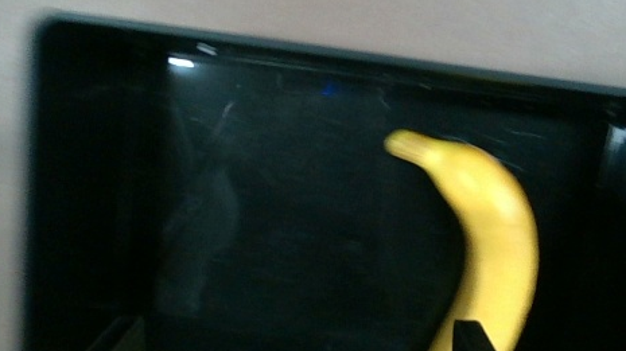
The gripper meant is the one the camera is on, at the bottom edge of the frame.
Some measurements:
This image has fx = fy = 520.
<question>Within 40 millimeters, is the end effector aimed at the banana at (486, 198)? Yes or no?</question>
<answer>no</answer>
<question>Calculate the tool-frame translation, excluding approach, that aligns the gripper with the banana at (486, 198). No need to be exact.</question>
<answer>right 97 millimeters, up 24 millimeters</answer>
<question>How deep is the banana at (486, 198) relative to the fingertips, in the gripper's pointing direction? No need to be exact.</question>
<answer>132 millimeters</answer>
